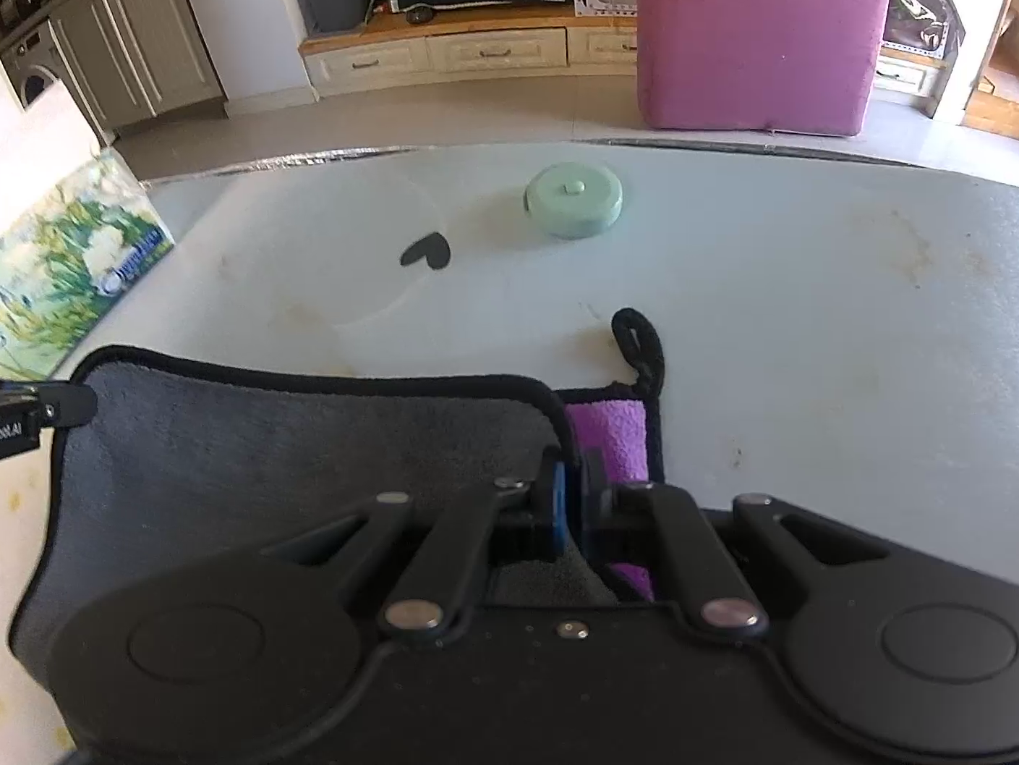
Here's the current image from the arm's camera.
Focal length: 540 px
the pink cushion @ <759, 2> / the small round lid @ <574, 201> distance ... 53 inches
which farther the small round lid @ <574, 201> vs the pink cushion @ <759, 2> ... the pink cushion
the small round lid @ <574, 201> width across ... 2 inches
